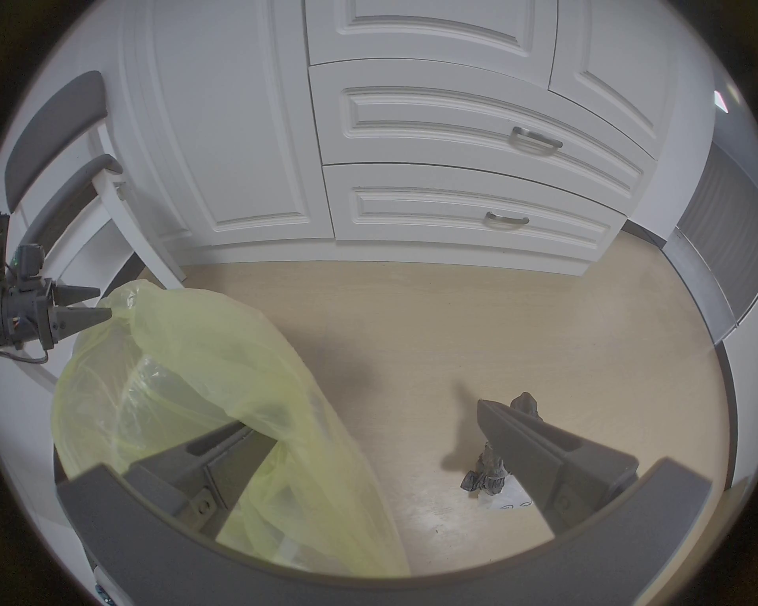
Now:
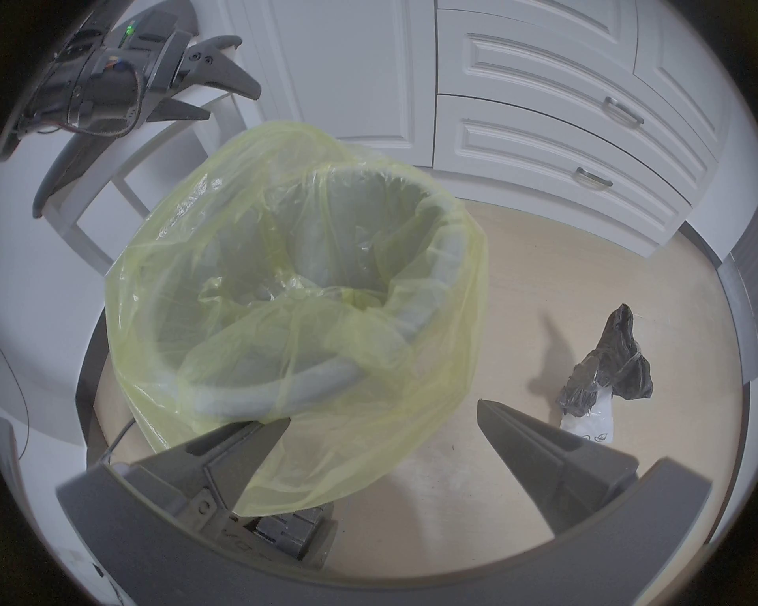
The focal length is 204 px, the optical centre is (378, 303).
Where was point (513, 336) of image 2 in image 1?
[422, 415]
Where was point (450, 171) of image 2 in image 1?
[353, 239]
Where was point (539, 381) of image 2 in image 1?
[453, 457]
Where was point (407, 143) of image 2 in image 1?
[305, 218]
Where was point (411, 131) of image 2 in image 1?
[305, 206]
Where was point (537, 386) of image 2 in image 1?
[452, 462]
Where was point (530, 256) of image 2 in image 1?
[443, 317]
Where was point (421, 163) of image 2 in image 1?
[322, 235]
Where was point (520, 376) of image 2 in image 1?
[432, 456]
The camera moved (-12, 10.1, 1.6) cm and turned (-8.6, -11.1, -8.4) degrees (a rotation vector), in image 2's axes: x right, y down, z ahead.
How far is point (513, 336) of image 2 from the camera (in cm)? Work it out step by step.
Match in image 1: (422, 415)
Lens distortion: too large to triangulate
Depth by eye ~ 31.3 cm
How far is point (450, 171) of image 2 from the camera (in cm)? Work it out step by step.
Match in image 1: (353, 239)
Lens distortion: too large to triangulate
Depth by eye ~ 43.3 cm
